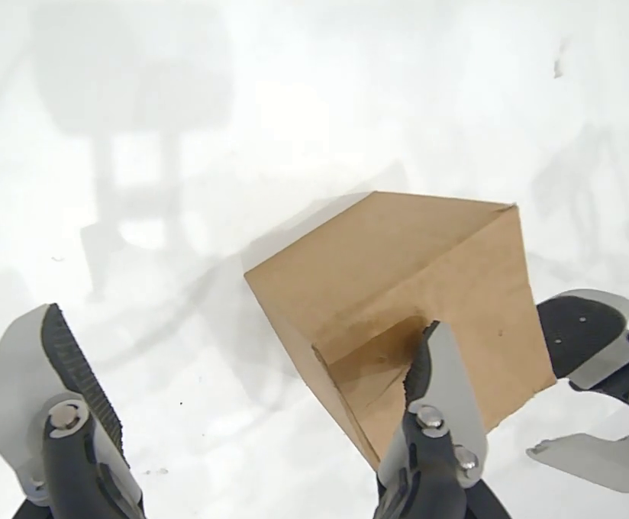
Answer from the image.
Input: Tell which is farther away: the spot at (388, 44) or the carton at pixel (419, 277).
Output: the spot at (388, 44)
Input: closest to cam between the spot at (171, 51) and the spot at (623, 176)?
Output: the spot at (171, 51)
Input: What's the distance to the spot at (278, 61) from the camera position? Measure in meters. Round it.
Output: 0.16 m
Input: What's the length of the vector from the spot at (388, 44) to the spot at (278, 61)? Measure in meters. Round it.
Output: 0.05 m
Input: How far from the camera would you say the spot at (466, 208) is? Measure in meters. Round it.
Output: 0.14 m
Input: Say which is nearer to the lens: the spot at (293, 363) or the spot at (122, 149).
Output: the spot at (122, 149)
